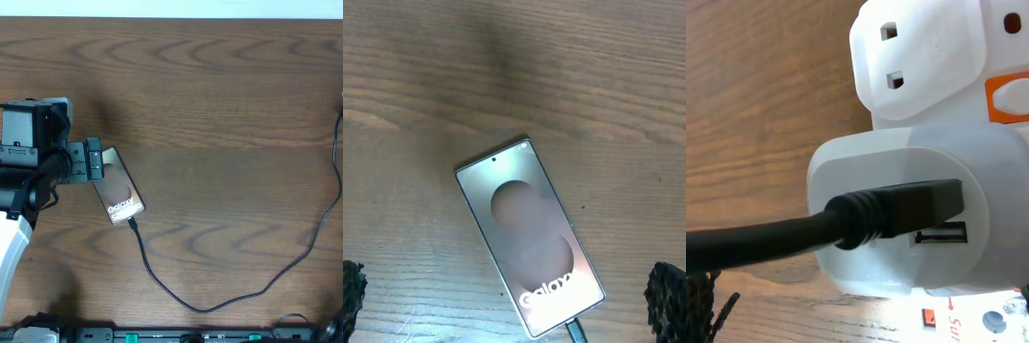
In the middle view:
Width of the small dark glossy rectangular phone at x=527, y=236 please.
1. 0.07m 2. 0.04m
1
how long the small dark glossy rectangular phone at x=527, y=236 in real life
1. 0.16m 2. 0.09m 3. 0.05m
1
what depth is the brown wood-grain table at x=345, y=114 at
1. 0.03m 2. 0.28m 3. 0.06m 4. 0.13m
2
